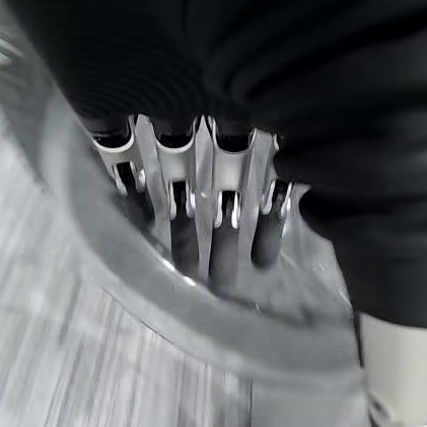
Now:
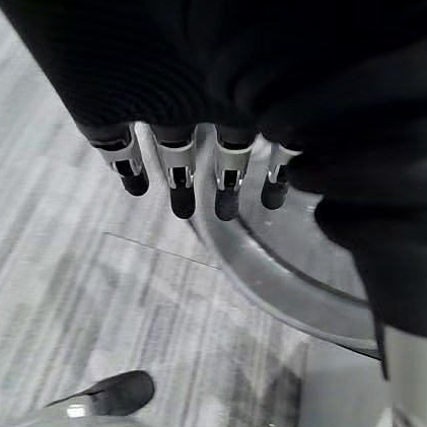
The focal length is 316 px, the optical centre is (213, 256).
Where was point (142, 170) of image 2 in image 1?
on the gripper
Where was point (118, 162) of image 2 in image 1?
on the gripper
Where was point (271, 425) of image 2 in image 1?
out of view
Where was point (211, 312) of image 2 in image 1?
[145, 348]
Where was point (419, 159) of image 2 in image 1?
on the gripper
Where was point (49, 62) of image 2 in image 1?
on the gripper
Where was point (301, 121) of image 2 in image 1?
on the gripper
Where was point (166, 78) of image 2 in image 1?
on the gripper
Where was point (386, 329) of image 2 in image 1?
on the gripper
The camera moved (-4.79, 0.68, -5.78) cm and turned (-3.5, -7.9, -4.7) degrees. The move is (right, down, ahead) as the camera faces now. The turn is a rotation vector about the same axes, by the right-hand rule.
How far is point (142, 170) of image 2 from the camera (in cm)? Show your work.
Same point in image 1: it moves with the camera, so can't triangulate
Depth by eye ≈ 17.0 cm
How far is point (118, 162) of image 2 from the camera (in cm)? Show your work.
Same point in image 1: it moves with the camera, so can't triangulate
Depth by eye ≈ 15.3 cm
